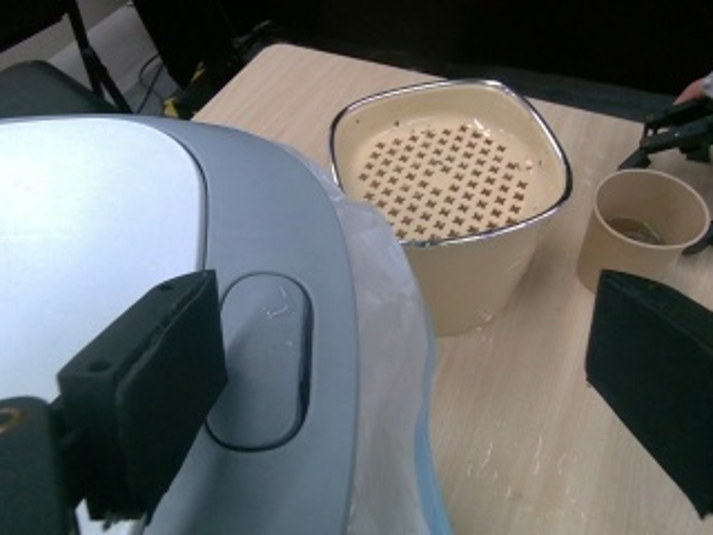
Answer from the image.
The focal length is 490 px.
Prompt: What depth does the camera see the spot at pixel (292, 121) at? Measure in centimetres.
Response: 54 cm

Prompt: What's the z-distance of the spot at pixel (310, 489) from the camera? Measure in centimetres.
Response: 9 cm

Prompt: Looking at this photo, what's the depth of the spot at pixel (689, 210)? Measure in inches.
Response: 13 in

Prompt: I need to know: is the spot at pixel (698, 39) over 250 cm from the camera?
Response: No

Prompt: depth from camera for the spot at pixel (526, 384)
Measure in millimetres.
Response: 351 mm

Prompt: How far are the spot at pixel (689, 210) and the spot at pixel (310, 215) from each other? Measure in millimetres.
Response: 326 mm

